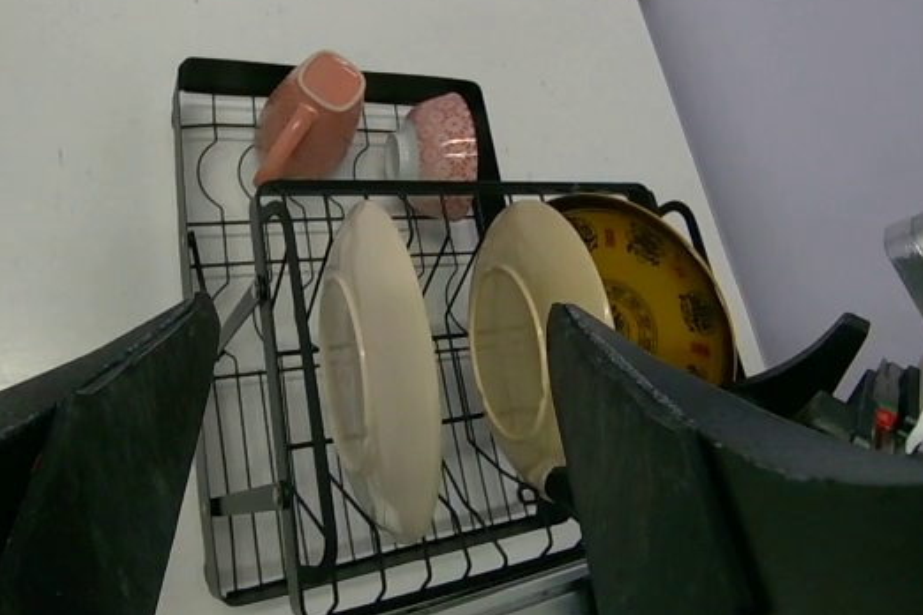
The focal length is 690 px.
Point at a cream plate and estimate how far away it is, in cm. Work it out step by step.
Location: (377, 343)
Endpoints: (364, 202), (394, 538)
Size in the image = sqrt((394 - 364)**2 + (538 - 202)**2) = 337 px
Real size ~ 14.1 cm
Distance = focal length * real size / size in the image = 690 * 14.1 / 337 = 28.9 cm
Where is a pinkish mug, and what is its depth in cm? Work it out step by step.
Location: (310, 117)
Endpoints: (264, 108), (351, 137)
Size in the image = sqrt((351 - 264)**2 + (137 - 108)**2) = 92 px
Real size ~ 7.4 cm
Distance = focal length * real size / size in the image = 690 * 7.4 / 92 = 55.5 cm
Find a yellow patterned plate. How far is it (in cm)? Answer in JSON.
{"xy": [667, 303], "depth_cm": 35.0}
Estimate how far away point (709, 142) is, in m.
0.925
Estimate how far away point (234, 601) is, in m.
0.449
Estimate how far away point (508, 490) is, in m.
0.611
